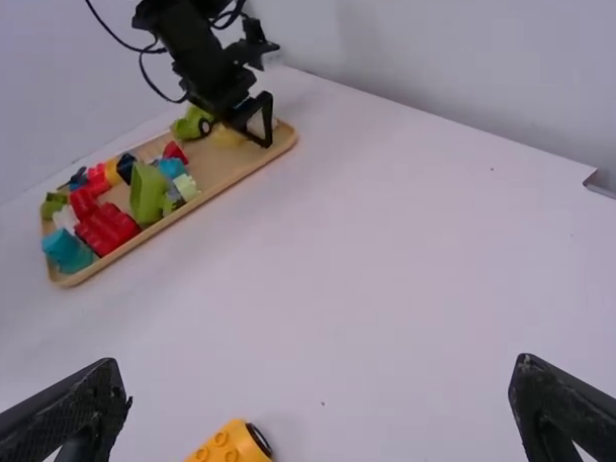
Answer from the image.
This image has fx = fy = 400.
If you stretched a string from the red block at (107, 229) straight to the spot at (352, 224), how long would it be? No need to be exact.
31 cm

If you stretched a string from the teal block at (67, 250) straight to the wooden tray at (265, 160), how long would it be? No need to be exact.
28 cm

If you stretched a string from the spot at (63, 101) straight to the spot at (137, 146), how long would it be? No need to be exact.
15 cm

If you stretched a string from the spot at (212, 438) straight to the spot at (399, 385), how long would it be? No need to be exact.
14 cm

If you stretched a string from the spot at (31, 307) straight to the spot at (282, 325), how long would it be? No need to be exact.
34 cm

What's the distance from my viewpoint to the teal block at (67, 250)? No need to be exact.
50 cm

